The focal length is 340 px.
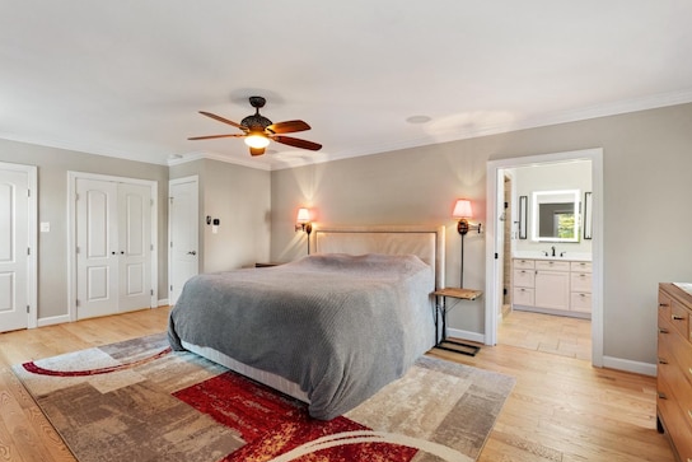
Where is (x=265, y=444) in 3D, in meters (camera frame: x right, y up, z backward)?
(-0.49, -1.29, -2.07)

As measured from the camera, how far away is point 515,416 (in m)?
2.47

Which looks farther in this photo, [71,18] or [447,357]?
[447,357]

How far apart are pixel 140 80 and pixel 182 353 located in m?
2.61

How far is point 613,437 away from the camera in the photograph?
2.25m

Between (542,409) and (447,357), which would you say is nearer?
(542,409)

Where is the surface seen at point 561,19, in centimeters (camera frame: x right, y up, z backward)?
(121, 119, -197)

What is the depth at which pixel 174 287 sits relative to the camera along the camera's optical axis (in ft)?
18.5

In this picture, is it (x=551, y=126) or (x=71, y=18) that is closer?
(x=71, y=18)

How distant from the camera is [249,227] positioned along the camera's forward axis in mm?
5834

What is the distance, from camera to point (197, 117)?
364 centimetres

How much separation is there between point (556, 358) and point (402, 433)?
2.23 m

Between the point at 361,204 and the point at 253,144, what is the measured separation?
2.19m

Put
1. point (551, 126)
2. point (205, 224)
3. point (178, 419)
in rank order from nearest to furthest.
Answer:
point (178, 419) → point (551, 126) → point (205, 224)

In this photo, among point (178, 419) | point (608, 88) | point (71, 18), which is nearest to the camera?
point (71, 18)

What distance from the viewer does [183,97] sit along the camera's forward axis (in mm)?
3047

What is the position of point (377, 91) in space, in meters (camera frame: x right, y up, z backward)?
(0.26, 1.20, -2.95)

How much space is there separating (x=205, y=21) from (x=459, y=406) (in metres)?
3.05

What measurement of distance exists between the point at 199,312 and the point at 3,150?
3.51 metres

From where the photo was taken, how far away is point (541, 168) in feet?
19.0

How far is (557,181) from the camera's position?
5677 mm

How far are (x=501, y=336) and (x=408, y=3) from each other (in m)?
3.84

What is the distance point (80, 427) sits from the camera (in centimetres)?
218
